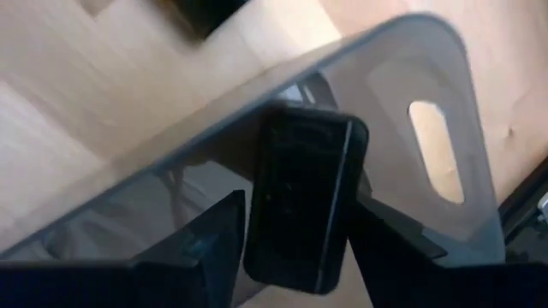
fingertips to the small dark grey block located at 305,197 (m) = 0.024
